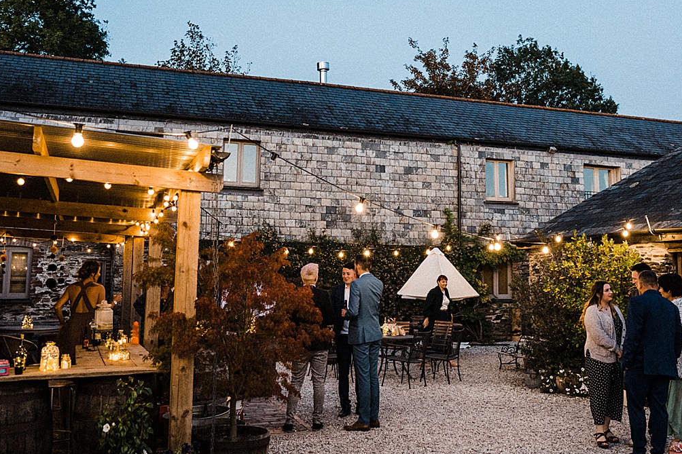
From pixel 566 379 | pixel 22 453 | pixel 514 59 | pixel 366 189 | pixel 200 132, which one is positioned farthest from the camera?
pixel 514 59

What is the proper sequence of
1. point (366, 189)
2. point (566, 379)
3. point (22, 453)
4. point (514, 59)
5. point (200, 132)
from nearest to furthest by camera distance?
point (22, 453), point (566, 379), point (200, 132), point (366, 189), point (514, 59)

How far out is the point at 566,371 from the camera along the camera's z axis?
981 cm

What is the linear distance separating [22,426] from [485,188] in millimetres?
14668

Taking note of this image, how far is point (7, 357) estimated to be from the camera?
6690 mm

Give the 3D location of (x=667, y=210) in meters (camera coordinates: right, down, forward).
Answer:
(4.73, -0.23, 9.80)

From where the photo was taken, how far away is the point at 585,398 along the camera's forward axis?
933cm

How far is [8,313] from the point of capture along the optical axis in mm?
15898

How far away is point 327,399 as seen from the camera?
9.59 meters

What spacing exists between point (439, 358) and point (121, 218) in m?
5.06

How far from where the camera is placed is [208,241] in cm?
1269

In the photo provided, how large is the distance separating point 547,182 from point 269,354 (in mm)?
14741

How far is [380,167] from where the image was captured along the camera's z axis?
17492 mm

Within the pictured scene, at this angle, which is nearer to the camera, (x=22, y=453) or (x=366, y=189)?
(x=22, y=453)

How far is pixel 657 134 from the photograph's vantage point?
2107 centimetres

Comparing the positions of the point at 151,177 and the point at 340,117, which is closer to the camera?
the point at 151,177

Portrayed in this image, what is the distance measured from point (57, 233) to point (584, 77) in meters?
31.4

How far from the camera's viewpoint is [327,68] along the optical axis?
24075 millimetres

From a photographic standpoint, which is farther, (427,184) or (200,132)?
(427,184)

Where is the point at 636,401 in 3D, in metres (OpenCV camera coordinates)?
(2.57, 1.52, 6.03)

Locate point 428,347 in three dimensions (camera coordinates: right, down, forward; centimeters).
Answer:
(143, 191, 1131)

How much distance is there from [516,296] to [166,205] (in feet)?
19.1

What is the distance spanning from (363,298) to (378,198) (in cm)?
1011
